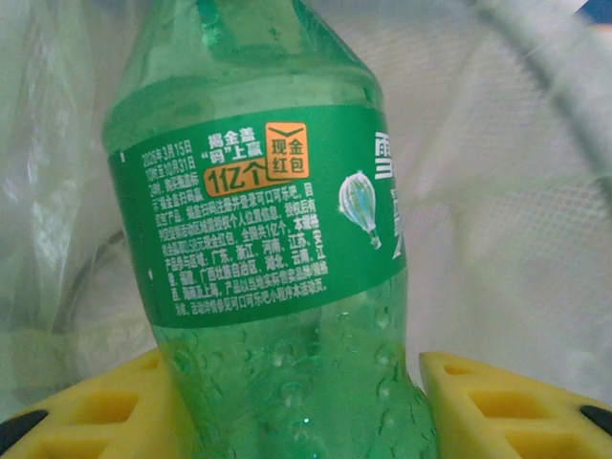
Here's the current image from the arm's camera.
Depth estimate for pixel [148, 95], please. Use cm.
6.2 cm

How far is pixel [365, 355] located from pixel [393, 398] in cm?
1.1 cm

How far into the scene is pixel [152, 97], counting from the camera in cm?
6.1 cm

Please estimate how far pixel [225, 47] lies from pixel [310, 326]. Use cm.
4.8 cm

